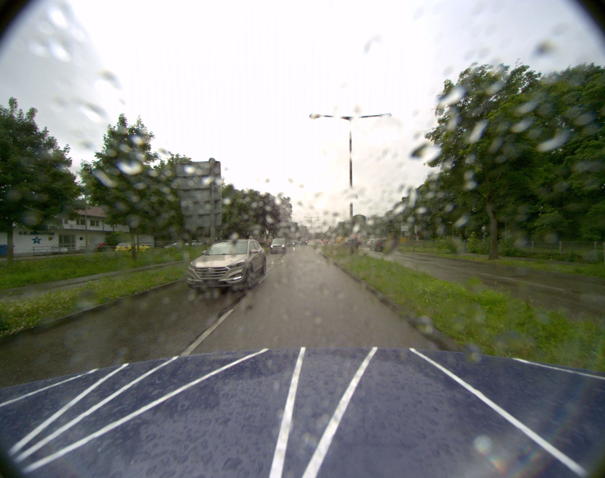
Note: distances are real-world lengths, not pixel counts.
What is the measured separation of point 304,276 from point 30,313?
24.5 feet

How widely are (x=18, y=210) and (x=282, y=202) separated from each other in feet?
132

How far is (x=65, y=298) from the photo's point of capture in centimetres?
544

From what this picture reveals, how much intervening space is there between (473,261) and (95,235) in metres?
45.1

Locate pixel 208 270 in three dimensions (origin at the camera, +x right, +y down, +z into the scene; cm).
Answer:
(-275, 85, 616)

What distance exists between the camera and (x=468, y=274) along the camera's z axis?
1014 cm

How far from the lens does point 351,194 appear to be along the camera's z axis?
14514mm

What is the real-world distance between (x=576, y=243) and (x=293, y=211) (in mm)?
45935

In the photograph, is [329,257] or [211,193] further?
[329,257]

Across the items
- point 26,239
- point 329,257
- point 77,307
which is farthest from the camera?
point 26,239

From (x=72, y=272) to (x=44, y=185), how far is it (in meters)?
8.58

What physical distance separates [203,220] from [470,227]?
39.5 metres

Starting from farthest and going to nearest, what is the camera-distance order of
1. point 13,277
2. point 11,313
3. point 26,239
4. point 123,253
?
point 26,239, point 123,253, point 13,277, point 11,313

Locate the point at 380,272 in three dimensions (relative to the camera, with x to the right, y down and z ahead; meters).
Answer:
(2.84, 1.16, 7.84)

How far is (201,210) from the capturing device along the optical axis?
46.6 ft

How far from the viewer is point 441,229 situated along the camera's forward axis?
48.2 m

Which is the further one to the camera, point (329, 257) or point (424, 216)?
point (424, 216)

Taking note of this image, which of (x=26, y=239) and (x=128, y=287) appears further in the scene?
(x=26, y=239)

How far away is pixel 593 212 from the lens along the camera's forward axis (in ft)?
65.8

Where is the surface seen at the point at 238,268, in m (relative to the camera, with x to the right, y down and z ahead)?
(-1.97, 0.84, 6.44)

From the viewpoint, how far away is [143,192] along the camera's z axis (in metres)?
12.5

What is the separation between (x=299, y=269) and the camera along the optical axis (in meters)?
11.7

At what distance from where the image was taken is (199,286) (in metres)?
6.03
